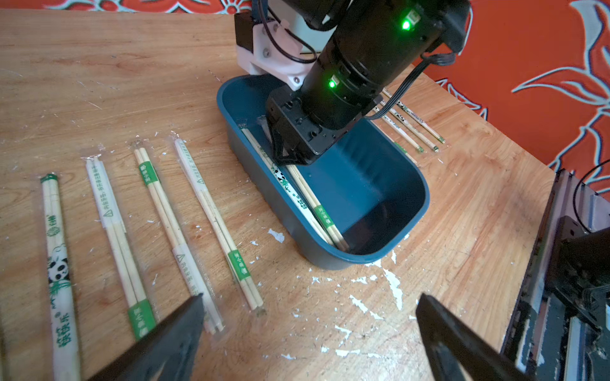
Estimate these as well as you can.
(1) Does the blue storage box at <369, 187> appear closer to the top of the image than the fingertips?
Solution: Yes
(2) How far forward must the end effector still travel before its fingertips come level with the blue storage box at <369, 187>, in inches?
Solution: 8.0 in
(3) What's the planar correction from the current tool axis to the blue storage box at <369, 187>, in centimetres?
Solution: Right by 8.7 cm / down by 4.9 cm
